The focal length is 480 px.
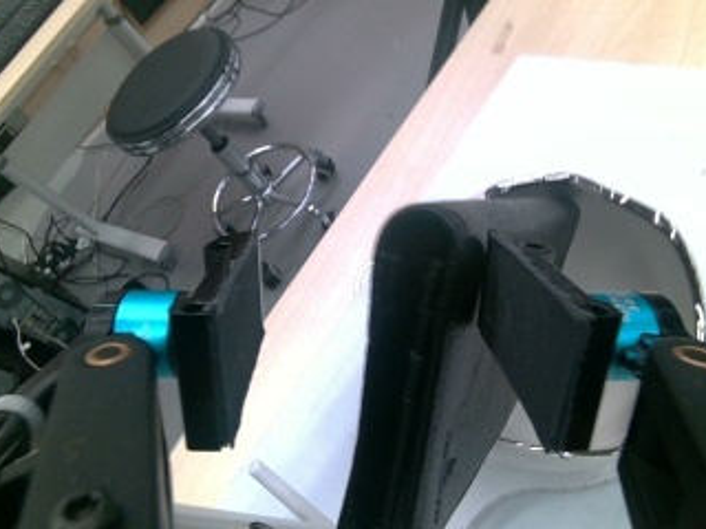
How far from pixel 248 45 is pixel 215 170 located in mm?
661

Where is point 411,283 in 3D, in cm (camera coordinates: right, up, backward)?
(1.1, -0.4, -9.4)

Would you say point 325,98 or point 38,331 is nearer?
point 38,331

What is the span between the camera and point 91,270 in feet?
5.22

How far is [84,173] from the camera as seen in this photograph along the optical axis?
1958mm

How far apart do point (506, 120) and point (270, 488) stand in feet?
1.07

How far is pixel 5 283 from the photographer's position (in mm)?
1260

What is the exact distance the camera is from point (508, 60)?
1.450 ft

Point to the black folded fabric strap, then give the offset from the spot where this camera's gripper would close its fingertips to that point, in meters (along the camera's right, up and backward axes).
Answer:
(437, 353), offset (0.012, -0.010, 0.019)

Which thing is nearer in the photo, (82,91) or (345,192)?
(345,192)

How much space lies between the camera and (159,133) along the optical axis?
2.877ft

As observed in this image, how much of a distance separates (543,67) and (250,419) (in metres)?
0.37

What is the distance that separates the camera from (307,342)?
14.88 inches

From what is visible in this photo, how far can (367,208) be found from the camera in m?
0.43

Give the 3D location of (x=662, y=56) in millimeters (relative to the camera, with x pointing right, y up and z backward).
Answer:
(237, 160, -375)

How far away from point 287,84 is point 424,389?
67.91 inches

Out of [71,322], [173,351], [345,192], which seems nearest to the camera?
[173,351]

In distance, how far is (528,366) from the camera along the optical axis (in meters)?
0.09
